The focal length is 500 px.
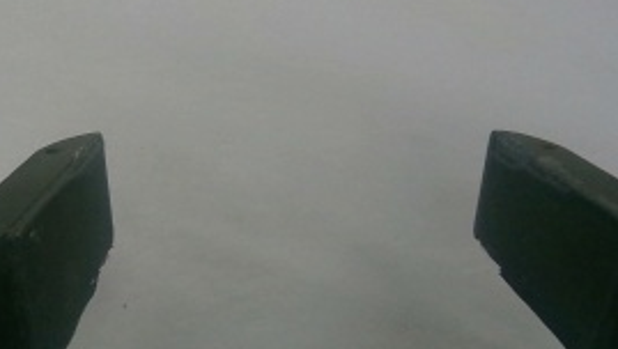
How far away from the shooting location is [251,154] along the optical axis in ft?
0.447

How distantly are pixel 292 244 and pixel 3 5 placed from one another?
0.123 m

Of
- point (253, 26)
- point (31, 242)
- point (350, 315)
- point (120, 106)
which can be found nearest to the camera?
point (31, 242)

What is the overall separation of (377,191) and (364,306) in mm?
31

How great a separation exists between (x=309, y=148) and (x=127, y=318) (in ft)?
0.211

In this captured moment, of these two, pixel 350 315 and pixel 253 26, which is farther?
pixel 253 26

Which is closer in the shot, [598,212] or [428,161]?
[598,212]

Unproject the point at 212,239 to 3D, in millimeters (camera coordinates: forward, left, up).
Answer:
(123, 24, -16)

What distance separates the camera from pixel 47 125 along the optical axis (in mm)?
133

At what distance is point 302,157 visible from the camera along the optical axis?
0.452 feet

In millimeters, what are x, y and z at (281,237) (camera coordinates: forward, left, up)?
(126, 7, -16)

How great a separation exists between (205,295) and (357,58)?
0.282 ft

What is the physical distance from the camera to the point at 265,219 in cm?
12.7

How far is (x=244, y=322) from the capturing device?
0.375 ft

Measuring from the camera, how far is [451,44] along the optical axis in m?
0.164

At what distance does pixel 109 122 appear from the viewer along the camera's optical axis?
0.136m

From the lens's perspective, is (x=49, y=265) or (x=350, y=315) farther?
(x=350, y=315)

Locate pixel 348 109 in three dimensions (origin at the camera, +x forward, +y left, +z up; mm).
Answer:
(147, -11, 19)

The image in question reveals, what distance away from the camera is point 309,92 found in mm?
149

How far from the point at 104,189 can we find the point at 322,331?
0.193 feet

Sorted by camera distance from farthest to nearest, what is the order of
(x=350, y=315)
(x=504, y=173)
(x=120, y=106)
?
(x=120, y=106) > (x=350, y=315) > (x=504, y=173)

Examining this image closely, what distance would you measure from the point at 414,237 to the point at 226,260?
0.048m

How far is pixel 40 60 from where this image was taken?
0.471 ft
